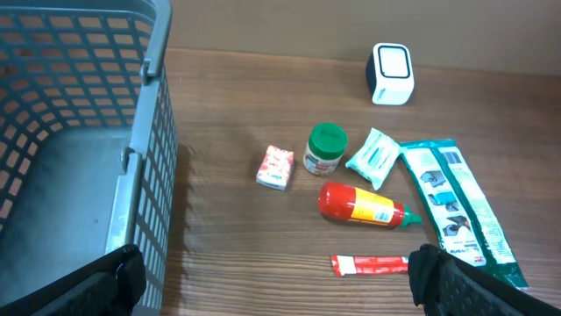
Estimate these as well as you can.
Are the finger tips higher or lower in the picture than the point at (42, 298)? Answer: In the picture, the finger tips appear higher than the point at (42, 298).
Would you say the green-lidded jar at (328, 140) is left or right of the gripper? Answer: From what I can see, right.
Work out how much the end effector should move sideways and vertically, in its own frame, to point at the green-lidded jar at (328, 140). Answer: The gripper should go 3.2in right and 4.6in down.
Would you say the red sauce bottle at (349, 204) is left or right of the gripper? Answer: From what I can see, right.
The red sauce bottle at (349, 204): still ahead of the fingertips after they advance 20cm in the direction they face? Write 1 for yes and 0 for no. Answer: 1
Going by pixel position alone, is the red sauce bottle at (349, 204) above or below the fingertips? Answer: In the image, the red sauce bottle at (349, 204) is above the fingertips.
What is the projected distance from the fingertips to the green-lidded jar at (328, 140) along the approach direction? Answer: Around 15.1in to go.
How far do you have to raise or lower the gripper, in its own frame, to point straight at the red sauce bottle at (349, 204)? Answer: It's 7.7in down in the gripper's frame.
